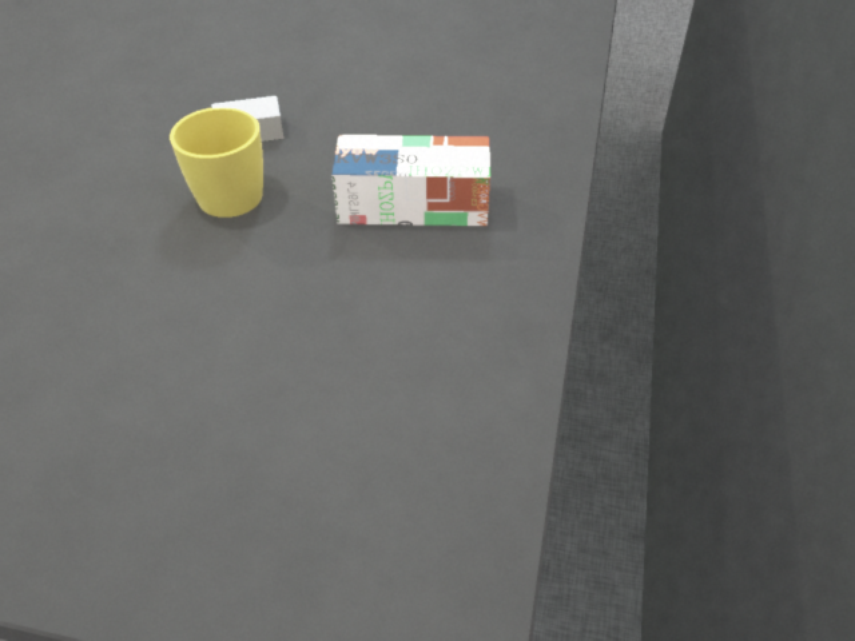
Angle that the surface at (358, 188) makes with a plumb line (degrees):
0
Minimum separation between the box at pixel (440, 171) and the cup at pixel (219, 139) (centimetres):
6.3
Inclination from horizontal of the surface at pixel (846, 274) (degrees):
90
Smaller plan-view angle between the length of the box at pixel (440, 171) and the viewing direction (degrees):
88
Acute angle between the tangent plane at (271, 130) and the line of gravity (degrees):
0
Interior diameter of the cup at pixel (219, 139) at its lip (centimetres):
6.6
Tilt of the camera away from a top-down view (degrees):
43
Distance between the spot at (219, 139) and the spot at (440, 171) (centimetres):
20.2
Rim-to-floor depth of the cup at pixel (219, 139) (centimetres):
6.4
